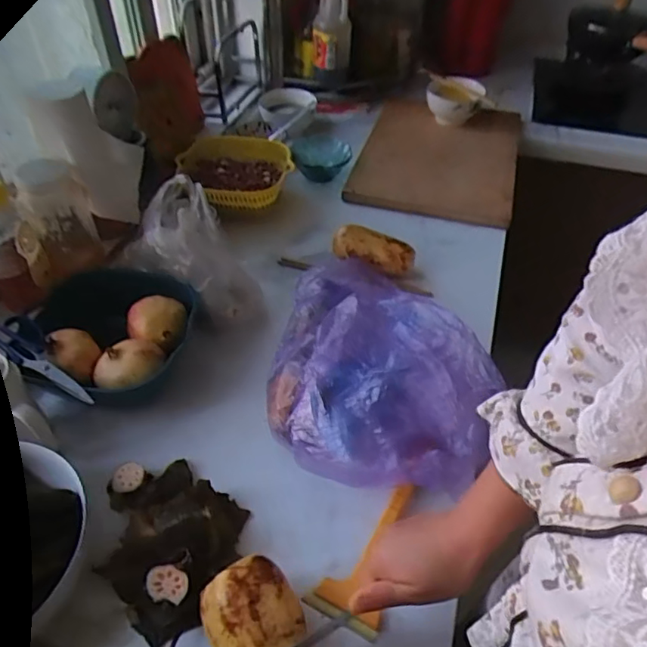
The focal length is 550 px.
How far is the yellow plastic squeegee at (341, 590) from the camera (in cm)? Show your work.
Edge pixels: (402, 484), (363, 638)
Real span ≈ 16.5 cm
Apparent span = √((402 − 363)² + (638 − 484)²) = 159 px
Depth = focal length × real span ÷ apparent span = 550 × 16.5 ÷ 159 = 57.1 cm
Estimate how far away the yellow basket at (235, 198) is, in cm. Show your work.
Edge pixels: (175, 162), (294, 170)
Real span ≈ 20.8 cm
Apparent span = √((294 − 175)² + (170 − 162)²) = 119 px
Depth = focal length × real span ÷ apparent span = 550 × 20.8 ÷ 119 = 96.1 cm
